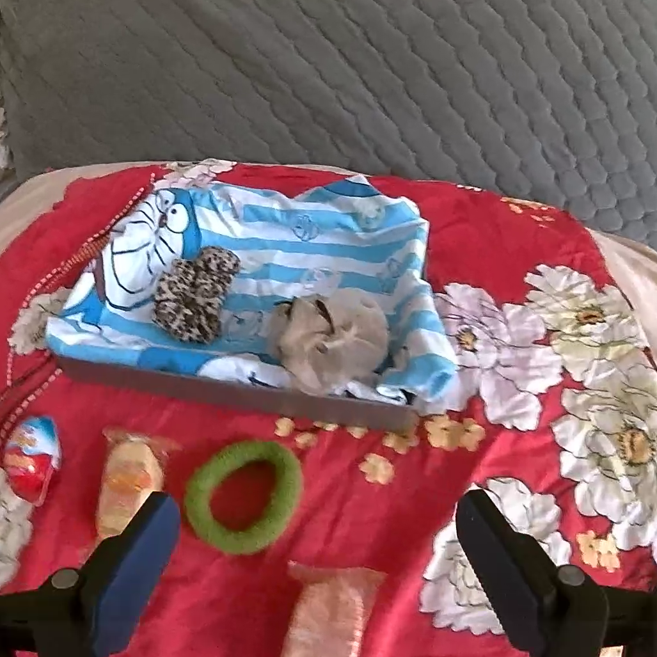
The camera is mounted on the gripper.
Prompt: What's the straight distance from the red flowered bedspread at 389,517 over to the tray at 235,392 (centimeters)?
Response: 13 centimeters

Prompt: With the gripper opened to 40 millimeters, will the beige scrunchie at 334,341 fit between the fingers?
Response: nope

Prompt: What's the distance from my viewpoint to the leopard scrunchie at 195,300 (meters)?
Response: 0.32 meters

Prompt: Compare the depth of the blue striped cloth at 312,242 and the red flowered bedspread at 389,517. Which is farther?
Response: the blue striped cloth

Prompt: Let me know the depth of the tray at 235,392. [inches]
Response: 11 inches

